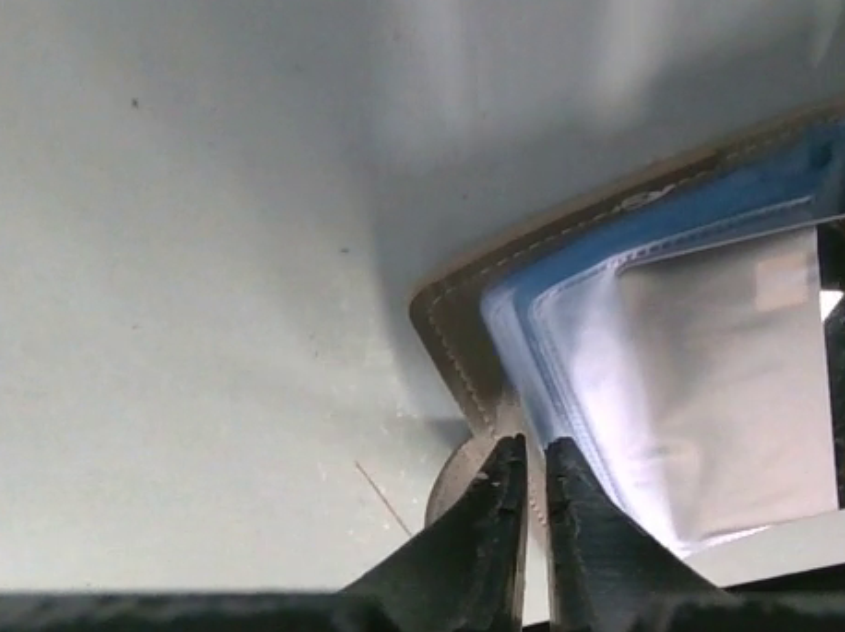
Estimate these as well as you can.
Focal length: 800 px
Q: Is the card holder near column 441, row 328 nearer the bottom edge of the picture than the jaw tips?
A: no
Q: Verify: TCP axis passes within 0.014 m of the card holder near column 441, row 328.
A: no
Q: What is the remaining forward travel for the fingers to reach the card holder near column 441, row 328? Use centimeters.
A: roughly 1.5 cm
